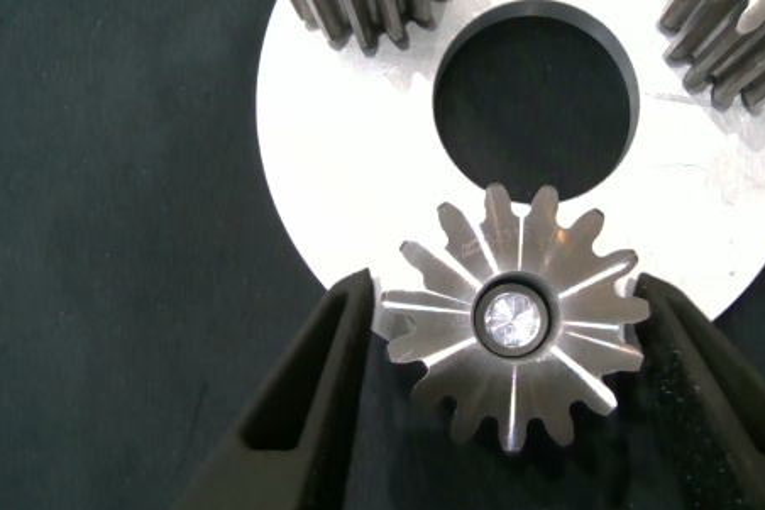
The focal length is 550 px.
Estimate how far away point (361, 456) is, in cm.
14.2
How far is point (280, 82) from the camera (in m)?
0.137
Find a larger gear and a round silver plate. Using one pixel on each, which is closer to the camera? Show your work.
Larger gear: pixel (518, 314), depth ~ 10.3 cm
Round silver plate: pixel (696, 197), depth ~ 13.7 cm
Depths: 10.3 < 13.7
Closer to the camera: larger gear
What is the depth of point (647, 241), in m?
0.136
